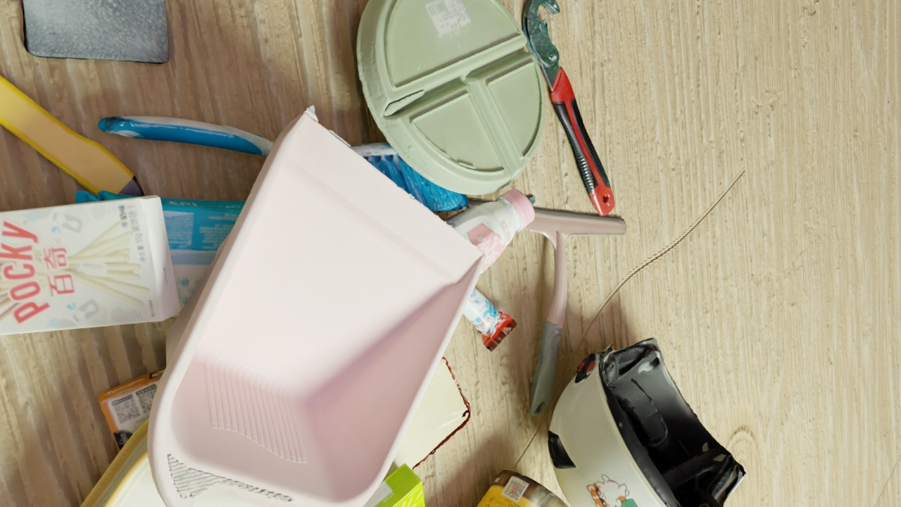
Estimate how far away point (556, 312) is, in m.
0.732
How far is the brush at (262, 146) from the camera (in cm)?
57.0
